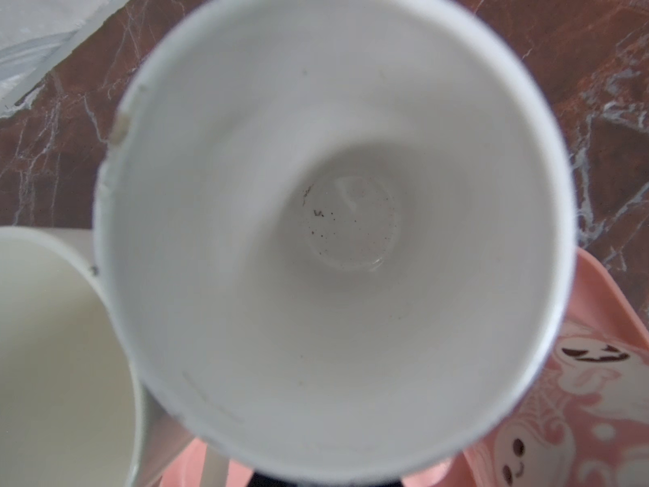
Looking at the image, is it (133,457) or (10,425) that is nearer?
(133,457)

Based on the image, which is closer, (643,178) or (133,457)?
(133,457)

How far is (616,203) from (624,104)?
0.147 ft

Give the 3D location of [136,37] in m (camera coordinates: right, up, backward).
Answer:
(-0.125, 0.129, -0.187)

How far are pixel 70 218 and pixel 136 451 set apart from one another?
0.661ft

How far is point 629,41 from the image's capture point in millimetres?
127

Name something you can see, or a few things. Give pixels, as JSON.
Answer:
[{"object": "white mug", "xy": [326, 211]}]

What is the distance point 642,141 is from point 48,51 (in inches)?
14.97

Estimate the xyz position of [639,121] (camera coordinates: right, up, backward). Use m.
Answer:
(0.153, 0.055, -0.126)

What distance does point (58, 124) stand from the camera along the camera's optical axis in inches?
7.96

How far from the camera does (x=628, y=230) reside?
5.03 inches

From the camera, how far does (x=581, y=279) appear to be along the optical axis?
12.5 cm

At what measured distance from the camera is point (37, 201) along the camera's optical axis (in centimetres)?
20.7

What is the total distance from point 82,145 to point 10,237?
0.556 feet

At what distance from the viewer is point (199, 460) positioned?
0.174m

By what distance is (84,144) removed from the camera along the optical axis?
197 millimetres

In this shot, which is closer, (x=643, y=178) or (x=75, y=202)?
(x=643, y=178)

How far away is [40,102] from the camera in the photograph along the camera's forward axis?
206mm
